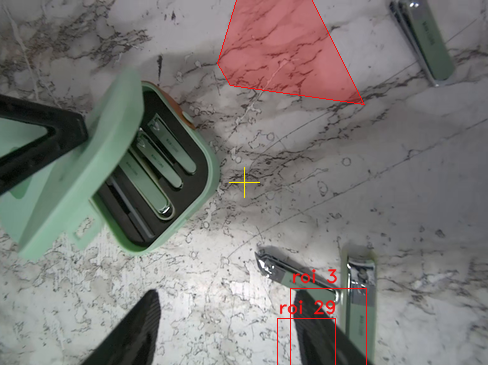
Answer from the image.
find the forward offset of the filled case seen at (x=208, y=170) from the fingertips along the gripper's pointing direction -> It's 0.08 m.
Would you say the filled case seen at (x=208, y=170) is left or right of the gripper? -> That's left.
